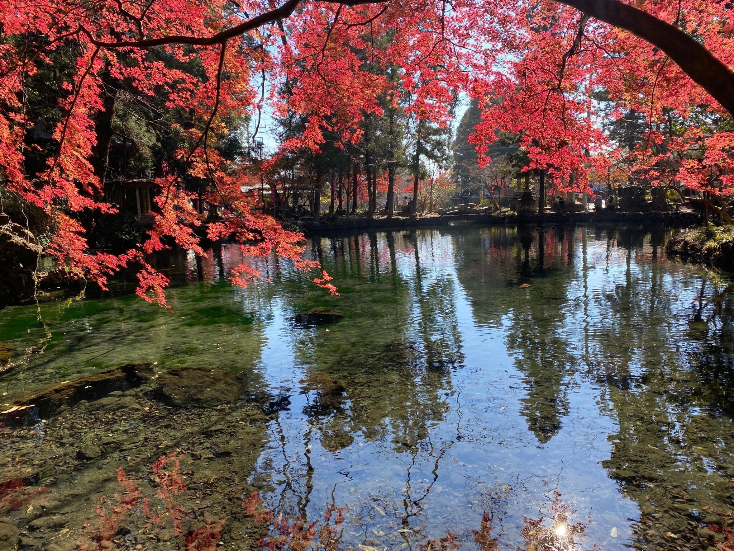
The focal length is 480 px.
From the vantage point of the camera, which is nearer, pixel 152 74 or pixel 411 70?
pixel 411 70

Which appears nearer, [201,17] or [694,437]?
[694,437]

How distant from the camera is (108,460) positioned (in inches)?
155

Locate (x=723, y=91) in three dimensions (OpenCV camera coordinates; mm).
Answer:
(2073, -1071, 2771)

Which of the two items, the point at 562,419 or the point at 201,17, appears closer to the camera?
the point at 562,419

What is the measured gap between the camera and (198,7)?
7.12 meters

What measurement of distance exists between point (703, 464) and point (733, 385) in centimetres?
189

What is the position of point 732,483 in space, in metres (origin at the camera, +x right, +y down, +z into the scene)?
(2.47, 1.41, 3.22)

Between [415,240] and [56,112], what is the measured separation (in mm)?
15027

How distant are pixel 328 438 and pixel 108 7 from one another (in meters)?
7.42

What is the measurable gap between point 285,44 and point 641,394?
631cm

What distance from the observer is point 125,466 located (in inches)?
151

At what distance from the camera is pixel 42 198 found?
6199mm

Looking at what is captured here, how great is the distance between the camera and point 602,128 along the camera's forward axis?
2872 cm

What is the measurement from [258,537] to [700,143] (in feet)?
39.4

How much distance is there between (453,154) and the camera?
151 feet

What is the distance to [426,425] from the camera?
4.38 m

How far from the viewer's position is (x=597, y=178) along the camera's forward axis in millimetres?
21516

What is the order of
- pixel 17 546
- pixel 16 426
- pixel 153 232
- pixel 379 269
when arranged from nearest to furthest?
1. pixel 17 546
2. pixel 16 426
3. pixel 153 232
4. pixel 379 269

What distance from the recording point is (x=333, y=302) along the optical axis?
386 inches

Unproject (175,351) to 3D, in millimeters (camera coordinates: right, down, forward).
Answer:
(-2777, 1096, 6914)

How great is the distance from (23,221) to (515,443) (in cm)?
977

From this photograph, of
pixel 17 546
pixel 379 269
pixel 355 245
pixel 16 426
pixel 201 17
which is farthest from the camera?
pixel 355 245
